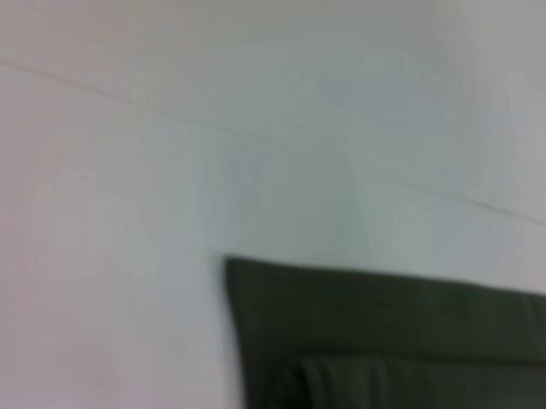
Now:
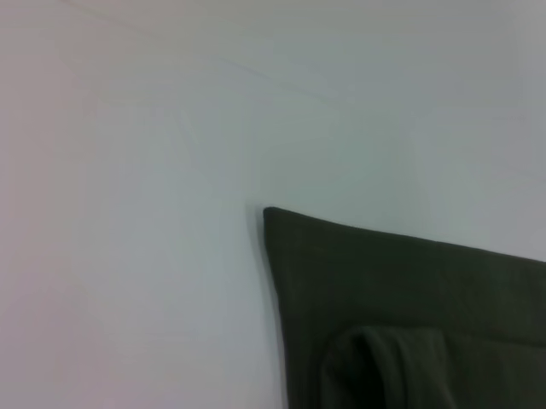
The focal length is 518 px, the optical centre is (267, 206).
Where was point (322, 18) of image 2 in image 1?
[273, 62]
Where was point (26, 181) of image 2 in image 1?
[12, 246]
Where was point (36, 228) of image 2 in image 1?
[24, 290]
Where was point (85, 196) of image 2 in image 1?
[65, 256]
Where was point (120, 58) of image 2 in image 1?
[90, 120]
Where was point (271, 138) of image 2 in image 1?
[230, 185]
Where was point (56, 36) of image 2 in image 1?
[30, 103]
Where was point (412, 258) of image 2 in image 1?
[356, 287]
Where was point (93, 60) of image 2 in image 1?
[65, 124]
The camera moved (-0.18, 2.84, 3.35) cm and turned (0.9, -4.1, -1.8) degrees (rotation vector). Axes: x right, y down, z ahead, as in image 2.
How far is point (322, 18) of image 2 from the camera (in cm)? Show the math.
In image 1: (273, 62)
Lens distortion: small
Without the rotation = (273, 62) rotated by (-0.9, 4.1, 1.8) degrees = (314, 71)
Parallax in y = 71 - 18 = 53 px
Pixels from centre = 71 - 206 = -135 px
Depth = (focal length · move down - pixels from centre · move ahead) / parallax = (518 · 2.84 - (-135) · 3.35) / 53 = (1471.12 - (-452.25)) / 53 = 1923.37 / 53 = 36.3 cm
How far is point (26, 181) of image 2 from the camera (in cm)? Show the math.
In image 1: (12, 246)
Lens distortion: small
Without the rotation = (12, 246) rotated by (-0.9, 4.1, 1.8) degrees = (55, 246)
Parallax in y = 246 - 181 = 65 px
Pixels from centre = 246 - 206 = 40 px
Depth = (focal length · move down - pixels from centre · move ahead) / parallax = (518 · 2.84 - 40 · 3.35) / 65 = (1471.12 - 134) / 65 = 1337.12 / 65 = 20.6 cm
